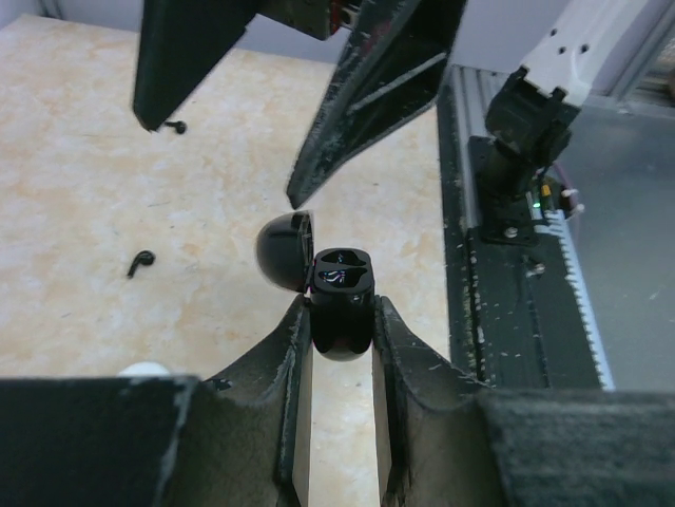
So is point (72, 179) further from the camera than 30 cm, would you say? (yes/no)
yes
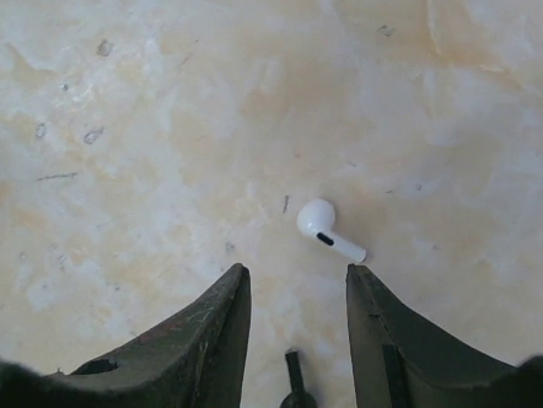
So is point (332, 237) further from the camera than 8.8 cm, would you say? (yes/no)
yes
